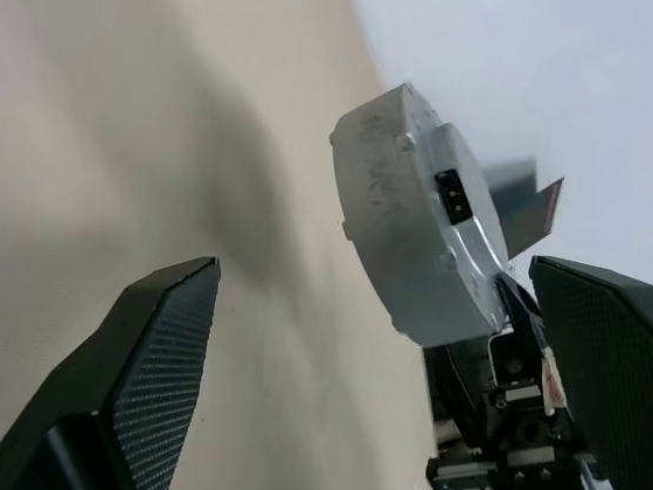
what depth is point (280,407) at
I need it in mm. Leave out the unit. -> 220
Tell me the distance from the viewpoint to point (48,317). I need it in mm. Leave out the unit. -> 111
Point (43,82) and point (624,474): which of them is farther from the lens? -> point (43,82)
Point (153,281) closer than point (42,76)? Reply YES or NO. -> YES
